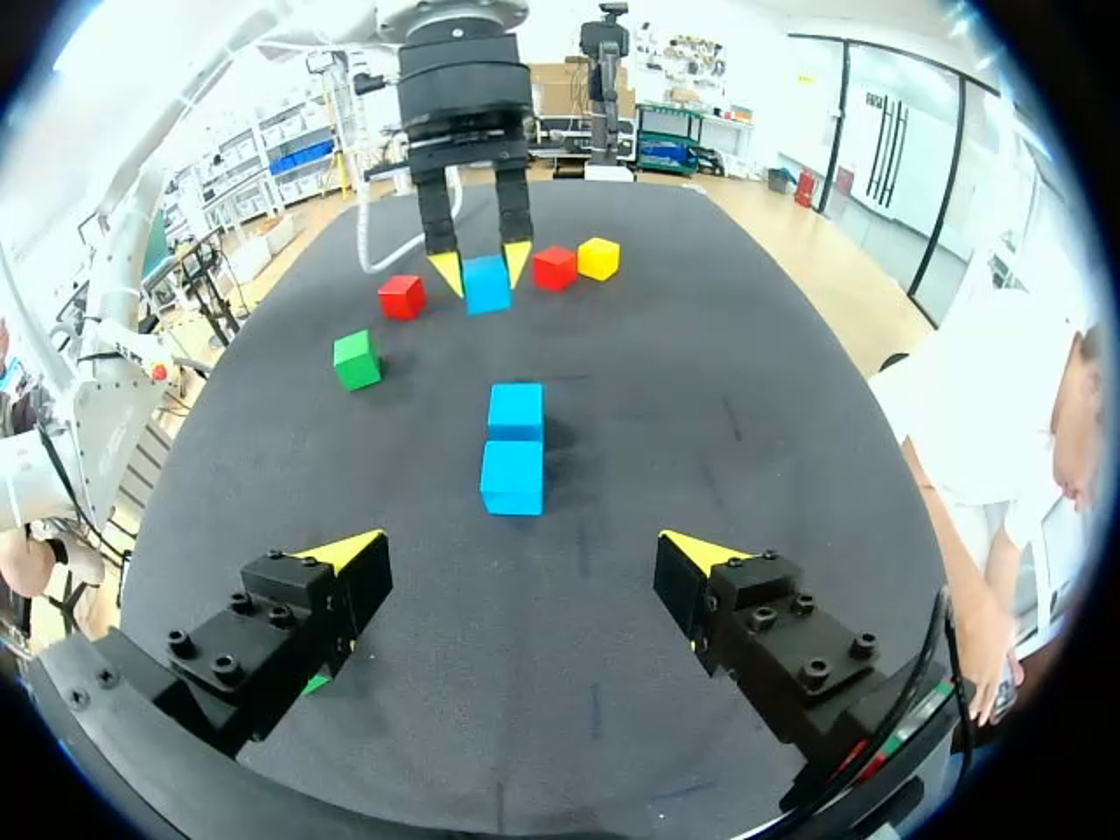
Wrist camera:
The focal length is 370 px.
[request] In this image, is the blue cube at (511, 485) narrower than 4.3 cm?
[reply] Yes.
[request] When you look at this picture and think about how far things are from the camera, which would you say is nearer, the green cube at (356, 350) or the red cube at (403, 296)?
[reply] The green cube.
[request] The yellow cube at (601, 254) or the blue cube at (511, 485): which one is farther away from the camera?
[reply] The yellow cube.
